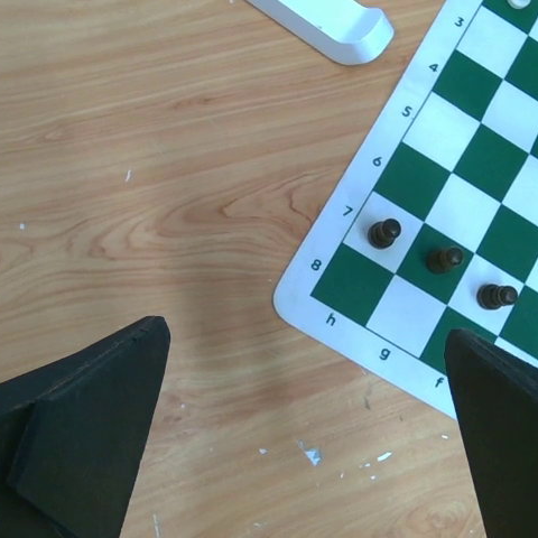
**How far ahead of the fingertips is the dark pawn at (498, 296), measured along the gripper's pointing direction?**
It's 8.7 cm.

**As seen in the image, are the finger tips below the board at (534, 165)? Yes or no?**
Yes.

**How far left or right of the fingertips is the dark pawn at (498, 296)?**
That's 10.8 cm to the right.

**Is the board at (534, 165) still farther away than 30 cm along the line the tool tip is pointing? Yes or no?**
no

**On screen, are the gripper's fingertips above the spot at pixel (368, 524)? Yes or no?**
Yes.

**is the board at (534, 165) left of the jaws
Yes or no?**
no

